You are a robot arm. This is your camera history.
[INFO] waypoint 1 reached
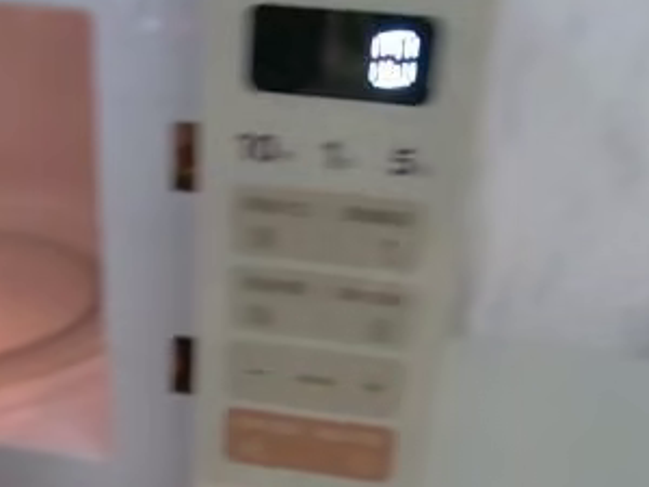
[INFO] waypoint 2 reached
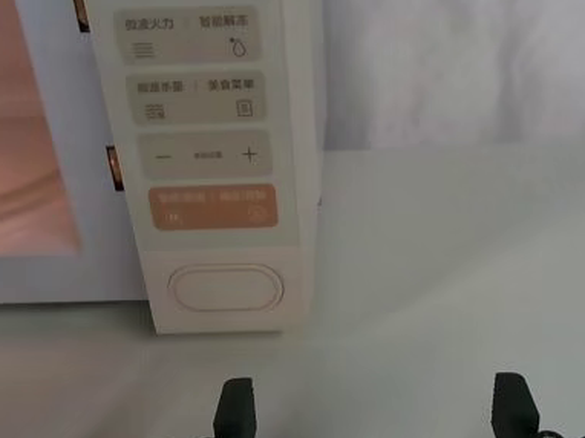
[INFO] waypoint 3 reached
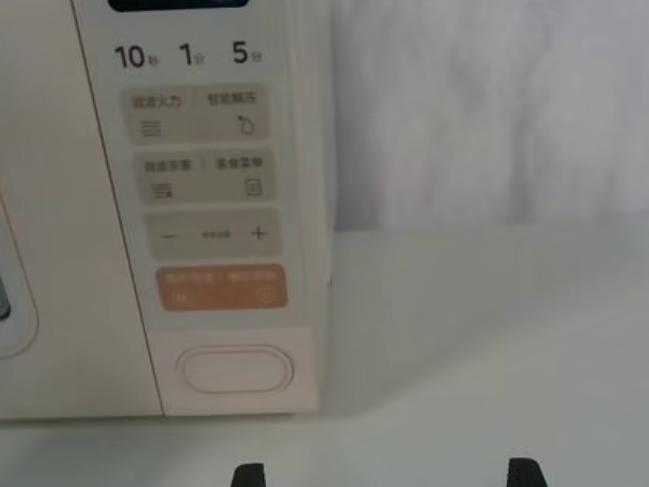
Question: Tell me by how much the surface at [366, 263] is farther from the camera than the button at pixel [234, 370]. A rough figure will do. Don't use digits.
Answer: Twenty centimetres

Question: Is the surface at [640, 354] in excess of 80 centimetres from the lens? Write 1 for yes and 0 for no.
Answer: 0

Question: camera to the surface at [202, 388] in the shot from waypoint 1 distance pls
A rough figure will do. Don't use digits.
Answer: Twenty-eight centimetres

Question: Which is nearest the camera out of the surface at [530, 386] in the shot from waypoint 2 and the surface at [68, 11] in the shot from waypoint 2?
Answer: The surface at [68, 11] in the shot from waypoint 2

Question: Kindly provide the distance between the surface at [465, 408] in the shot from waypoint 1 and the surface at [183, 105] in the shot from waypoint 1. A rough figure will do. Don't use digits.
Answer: Thirty centimetres

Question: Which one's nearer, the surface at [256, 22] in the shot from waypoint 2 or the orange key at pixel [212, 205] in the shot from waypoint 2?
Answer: The surface at [256, 22] in the shot from waypoint 2

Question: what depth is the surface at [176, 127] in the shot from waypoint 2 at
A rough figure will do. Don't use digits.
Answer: Twenty-six centimetres

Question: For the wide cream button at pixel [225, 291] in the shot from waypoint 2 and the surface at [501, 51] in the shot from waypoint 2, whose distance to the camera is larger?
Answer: The surface at [501, 51] in the shot from waypoint 2

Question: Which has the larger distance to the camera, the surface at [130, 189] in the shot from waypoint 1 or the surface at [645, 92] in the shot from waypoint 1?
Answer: The surface at [645, 92] in the shot from waypoint 1

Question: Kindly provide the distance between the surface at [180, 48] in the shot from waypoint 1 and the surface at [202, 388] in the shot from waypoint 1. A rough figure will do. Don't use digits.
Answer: Eleven centimetres

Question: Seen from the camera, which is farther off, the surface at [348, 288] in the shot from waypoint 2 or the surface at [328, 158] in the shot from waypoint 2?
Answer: The surface at [328, 158] in the shot from waypoint 2

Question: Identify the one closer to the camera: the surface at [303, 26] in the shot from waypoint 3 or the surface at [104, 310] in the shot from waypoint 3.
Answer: The surface at [303, 26] in the shot from waypoint 3

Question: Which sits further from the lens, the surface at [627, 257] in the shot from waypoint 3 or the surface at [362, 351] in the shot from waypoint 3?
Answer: The surface at [627, 257] in the shot from waypoint 3

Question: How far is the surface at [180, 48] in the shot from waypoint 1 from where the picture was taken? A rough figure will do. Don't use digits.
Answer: Twenty-four centimetres

